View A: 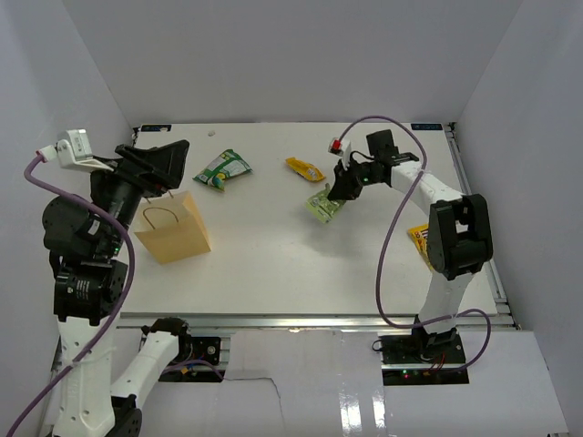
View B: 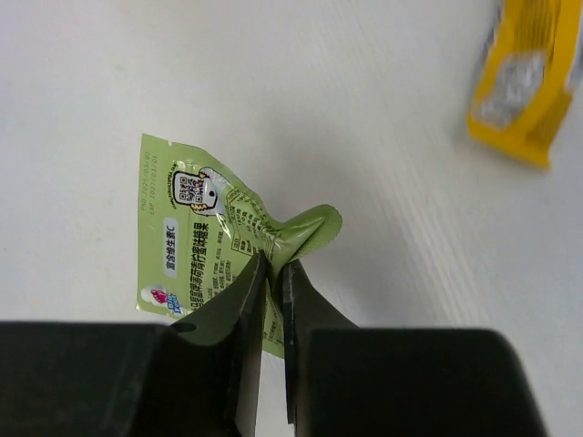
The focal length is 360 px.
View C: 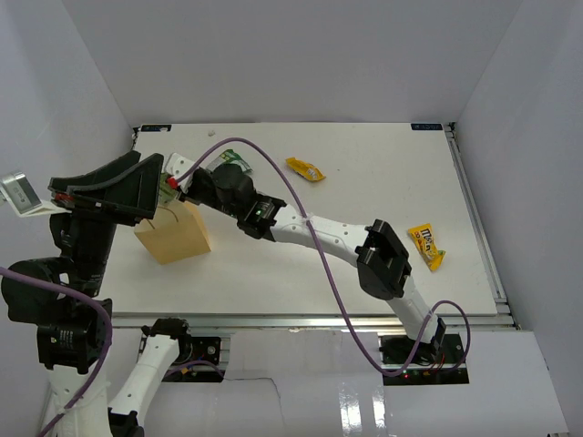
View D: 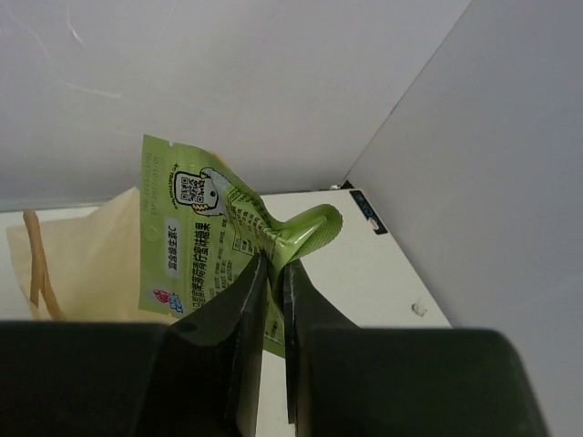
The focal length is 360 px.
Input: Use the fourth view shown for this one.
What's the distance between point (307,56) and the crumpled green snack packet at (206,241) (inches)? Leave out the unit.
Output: 15.4
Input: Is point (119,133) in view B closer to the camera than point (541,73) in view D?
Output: yes
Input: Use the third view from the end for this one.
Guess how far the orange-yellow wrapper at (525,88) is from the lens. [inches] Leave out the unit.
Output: 7.3
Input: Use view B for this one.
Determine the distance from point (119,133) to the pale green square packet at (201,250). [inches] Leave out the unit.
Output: 7.1
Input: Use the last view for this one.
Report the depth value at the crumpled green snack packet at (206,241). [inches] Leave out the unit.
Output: 6.2
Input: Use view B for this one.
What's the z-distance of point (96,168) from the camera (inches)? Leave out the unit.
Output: 11.4
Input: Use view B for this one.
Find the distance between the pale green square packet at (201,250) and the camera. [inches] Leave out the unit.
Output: 6.3
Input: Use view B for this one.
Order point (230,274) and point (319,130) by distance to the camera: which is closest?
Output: point (230,274)
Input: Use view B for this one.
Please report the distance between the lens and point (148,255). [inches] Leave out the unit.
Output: 6.8
